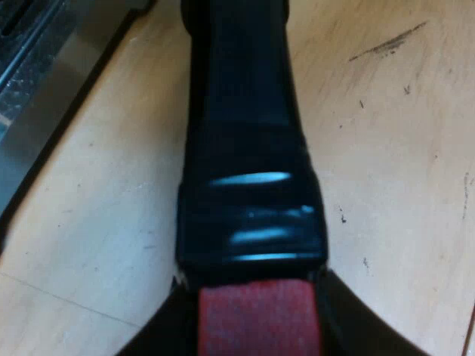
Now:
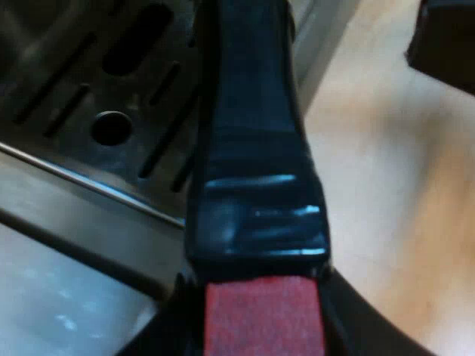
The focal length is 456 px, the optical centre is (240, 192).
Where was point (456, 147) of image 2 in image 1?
hidden
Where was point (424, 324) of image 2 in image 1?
out of view
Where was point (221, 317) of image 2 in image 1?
moved
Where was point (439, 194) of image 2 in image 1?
hidden
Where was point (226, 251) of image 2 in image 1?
moved
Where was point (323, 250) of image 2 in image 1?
on the gripper
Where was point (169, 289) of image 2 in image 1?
on the gripper
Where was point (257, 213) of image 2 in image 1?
moved
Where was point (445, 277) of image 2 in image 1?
hidden
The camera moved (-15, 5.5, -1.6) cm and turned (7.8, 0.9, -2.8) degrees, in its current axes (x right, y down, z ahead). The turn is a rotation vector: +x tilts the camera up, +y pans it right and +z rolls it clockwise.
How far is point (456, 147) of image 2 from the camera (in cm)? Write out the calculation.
In image 1: hidden, so can't triangulate
Depth ≈ 28.5 cm
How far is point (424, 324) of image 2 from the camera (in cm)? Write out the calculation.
In image 1: out of view, so can't triangulate
Depth ≈ 22.9 cm
